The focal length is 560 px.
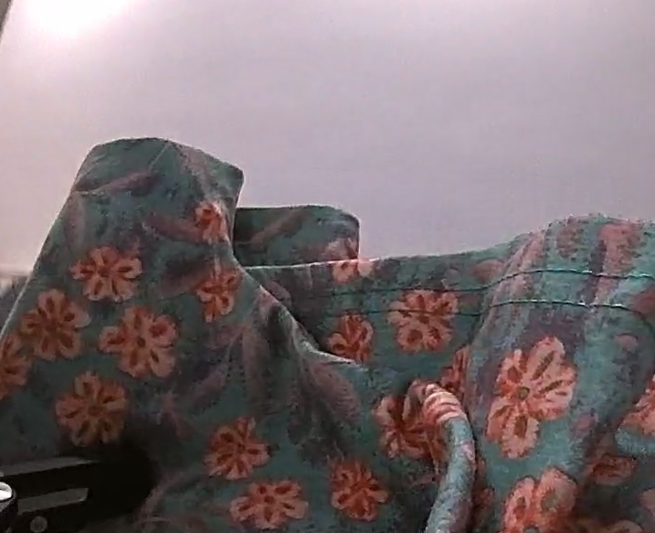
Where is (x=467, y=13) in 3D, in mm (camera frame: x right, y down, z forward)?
(286, -619, 1237)

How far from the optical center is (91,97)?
1.57 m

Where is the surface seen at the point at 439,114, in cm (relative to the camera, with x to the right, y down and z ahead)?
(23.6, -35.0, 124.4)

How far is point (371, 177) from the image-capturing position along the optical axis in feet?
4.21

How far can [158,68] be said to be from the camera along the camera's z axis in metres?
1.50

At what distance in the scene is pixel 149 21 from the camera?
153.2 centimetres

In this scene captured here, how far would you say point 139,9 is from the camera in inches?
61.07

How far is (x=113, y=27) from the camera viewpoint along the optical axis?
5.183 ft

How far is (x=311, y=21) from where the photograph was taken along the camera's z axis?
4.464 ft

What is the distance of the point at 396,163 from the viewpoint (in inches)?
49.92

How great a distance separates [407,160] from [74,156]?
1010 mm

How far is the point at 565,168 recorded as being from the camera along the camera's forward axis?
3.761 feet

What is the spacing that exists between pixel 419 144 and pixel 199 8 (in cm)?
78.6

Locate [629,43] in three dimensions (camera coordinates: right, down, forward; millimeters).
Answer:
(641, -556, 1108)
